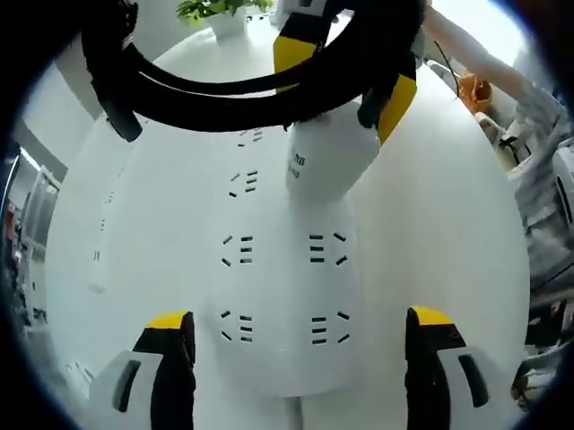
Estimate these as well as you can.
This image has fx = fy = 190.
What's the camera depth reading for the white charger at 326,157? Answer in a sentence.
The distance from the camera to the white charger at 326,157 is 7.8 cm.
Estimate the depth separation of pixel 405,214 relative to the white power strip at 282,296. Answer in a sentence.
Pixel 405,214 sits deeper in the scene than the white power strip at 282,296, by 4.4 cm.
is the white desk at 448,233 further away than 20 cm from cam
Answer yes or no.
no
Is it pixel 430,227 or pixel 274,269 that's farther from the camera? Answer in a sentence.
For pixel 430,227 versus pixel 274,269, the deeper object is pixel 430,227.
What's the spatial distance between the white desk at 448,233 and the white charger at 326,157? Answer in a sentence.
Taking depth into account, the white desk at 448,233 and the white charger at 326,157 are 14.9 cm apart.
